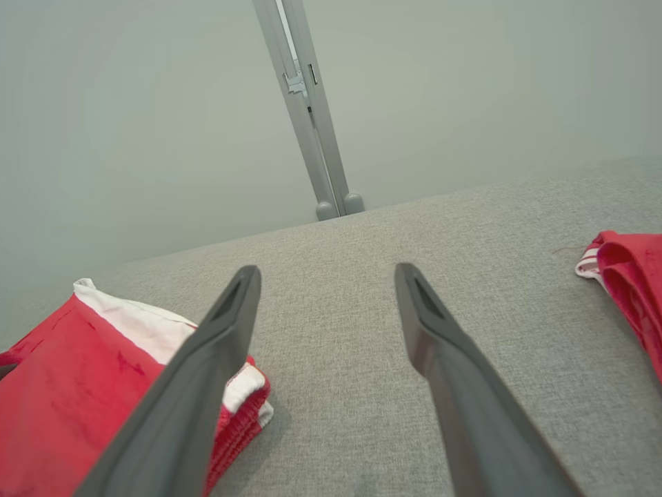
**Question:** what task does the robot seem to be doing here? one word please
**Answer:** folding

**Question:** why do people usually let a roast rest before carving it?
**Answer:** so it keeps its juices

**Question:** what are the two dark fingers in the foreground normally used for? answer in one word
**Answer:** gripping

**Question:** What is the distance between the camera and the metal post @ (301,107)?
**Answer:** 60.2 centimetres

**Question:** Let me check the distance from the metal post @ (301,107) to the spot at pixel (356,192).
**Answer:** 19.2 centimetres

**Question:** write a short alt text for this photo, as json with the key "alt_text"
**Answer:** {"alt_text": "wrist camera view of two gripper fingers over a grey surface, with red and white fabric on either side"}

